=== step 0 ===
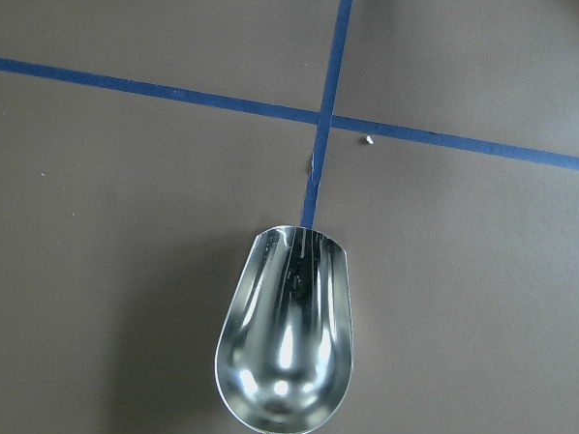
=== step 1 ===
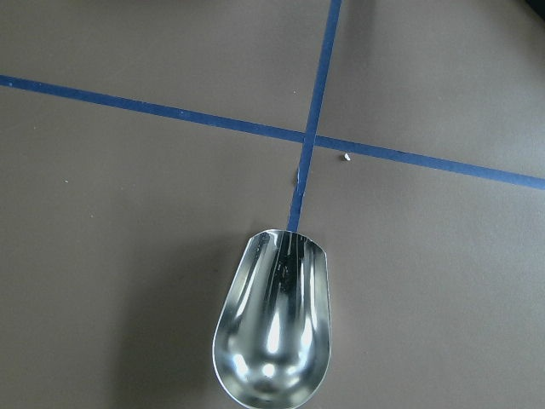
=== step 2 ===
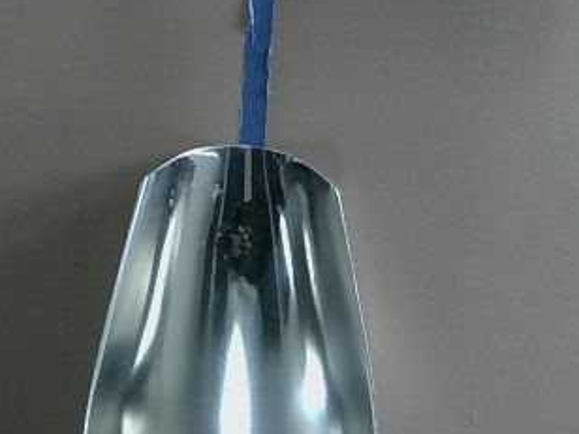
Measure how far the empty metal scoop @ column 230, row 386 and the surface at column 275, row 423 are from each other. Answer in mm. About 20 mm.
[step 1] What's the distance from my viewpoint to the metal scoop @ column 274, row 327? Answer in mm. About 341 mm.
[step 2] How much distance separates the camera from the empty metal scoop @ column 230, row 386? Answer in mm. About 310 mm.
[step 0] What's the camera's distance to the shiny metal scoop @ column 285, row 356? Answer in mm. About 332 mm.
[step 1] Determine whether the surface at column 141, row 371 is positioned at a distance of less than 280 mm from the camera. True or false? False.
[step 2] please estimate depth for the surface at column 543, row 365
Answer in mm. About 336 mm.
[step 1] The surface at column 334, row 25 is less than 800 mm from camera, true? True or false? True.
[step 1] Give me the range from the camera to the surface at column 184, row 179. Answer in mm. About 368 mm.
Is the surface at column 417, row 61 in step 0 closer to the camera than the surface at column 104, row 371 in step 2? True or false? False.
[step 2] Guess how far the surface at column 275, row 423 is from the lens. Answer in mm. About 312 mm.
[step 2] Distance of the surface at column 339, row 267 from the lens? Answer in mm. About 317 mm.
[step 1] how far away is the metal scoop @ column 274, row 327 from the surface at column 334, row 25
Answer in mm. About 287 mm.
